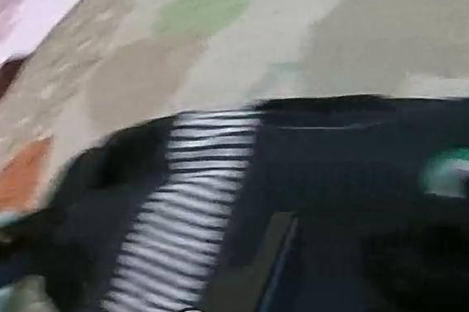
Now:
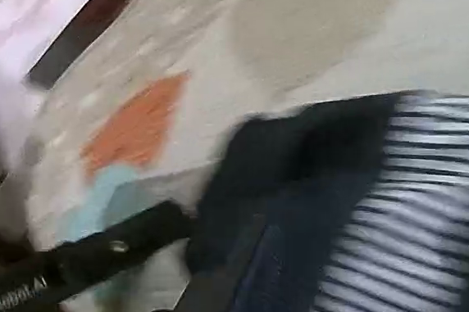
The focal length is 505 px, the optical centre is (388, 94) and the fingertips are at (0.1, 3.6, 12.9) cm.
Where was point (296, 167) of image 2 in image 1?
[105, 177]
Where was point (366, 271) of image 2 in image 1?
[148, 244]
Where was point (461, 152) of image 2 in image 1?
[217, 151]
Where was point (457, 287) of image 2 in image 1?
[214, 252]
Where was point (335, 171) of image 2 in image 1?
[134, 178]
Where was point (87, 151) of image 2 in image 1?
out of view
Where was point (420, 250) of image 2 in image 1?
[186, 226]
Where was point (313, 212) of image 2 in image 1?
[115, 207]
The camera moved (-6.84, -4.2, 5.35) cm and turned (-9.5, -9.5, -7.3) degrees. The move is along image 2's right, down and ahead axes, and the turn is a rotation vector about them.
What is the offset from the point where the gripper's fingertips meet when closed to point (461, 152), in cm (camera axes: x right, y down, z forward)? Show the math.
Same point in image 1: (217, 151)
Lens distortion: small
Corrected for the turn = (217, 151) rotated by (9.5, 9.5, 7.3) degrees = (306, 50)
Shift in x = 306 - 461 = -155 px
Pixels from centre = 306 - 388 = -82 px
Depth = (focal length * move right - pixels from centre * move ahead) / shift = (505 * (-6.84) - (-82) * 5.35) / (-155) = (-3454.2 - (-438.7)) / (-155) = -3015.5 / (-155) = 19.5 cm
Right of the camera = (x - centre x) * depth / focal length = (461 - 388) * 19.5 / 505 = 2.8 cm
Down from the camera = (y - centre y) * depth / focal length = (152 - 94) * 19.5 / 505 = 2.2 cm
From the fingertips = (right, down, depth) - fingertips = (2.8, 2.2, 19.5) - (0.1, 3.6, 12.9) = (2.7, -1.4, 6.6) cm
Would closing now pinch that exact spot? no
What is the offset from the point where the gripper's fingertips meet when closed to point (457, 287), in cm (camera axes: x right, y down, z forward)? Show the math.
Same point in image 1: (214, 252)
Lens distortion: too large to triangulate
Depth by eye: about 16.1 cm
Right of the camera: about 2.4 cm
Down from the camera: about 6.6 cm
From the fingertips = (right, down, depth) - fingertips = (2.4, 6.6, 16.1) - (0.1, 3.6, 12.9) = (2.3, 3.0, 3.2) cm
Would closing now pinch that exact spot? no
